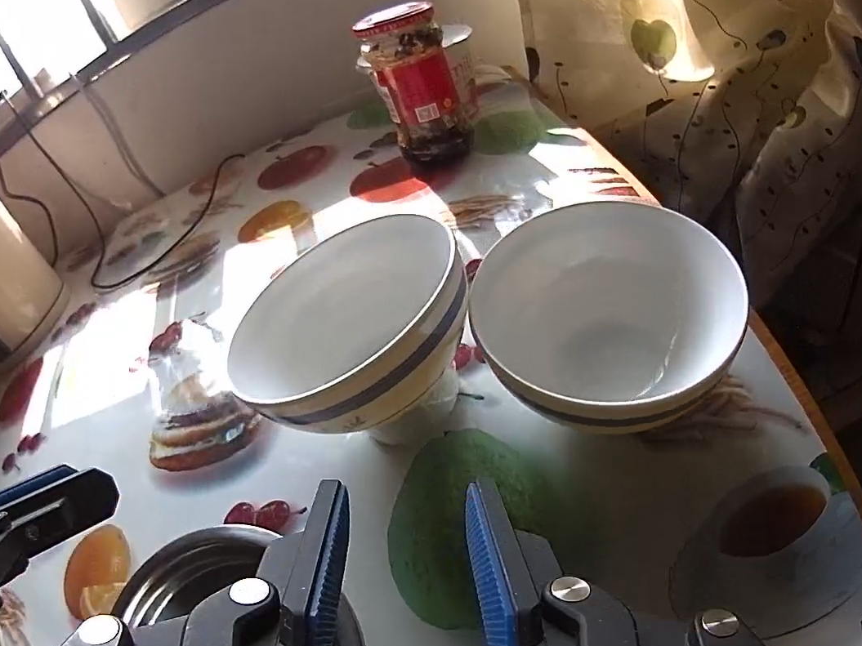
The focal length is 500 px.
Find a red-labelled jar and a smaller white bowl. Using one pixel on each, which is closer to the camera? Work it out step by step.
Red-labelled jar: pixel (400, 39), depth ~ 31.5 cm
Smaller white bowl: pixel (355, 330), depth ~ 23.7 cm
Depths: 23.7 < 31.5
Answer: smaller white bowl
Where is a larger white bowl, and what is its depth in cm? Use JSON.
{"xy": [609, 315], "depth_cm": 21.7}
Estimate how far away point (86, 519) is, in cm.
14.3
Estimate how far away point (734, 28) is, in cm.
31.7
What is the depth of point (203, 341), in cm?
34.6
